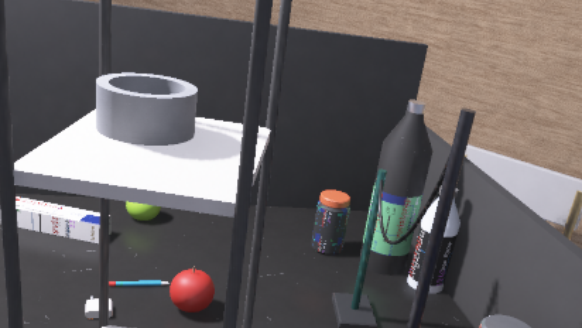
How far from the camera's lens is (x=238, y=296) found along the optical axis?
533 millimetres

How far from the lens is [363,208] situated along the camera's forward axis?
1.37 meters

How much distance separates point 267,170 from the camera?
741 millimetres

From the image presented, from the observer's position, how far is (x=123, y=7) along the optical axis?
1.15 metres

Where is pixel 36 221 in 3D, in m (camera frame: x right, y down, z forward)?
(-0.443, 0.102, 1.083)

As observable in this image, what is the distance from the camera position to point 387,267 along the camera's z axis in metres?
1.10

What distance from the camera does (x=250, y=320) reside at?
812 millimetres

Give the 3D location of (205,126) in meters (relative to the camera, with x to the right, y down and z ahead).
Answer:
(-0.095, -0.040, 0.702)

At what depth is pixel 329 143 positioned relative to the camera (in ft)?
4.28

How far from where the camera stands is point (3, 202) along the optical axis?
51.7 cm

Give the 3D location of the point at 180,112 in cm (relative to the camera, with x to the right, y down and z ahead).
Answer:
(-10.9, -4.9, 62.1)

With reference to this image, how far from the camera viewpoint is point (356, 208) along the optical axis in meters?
1.37
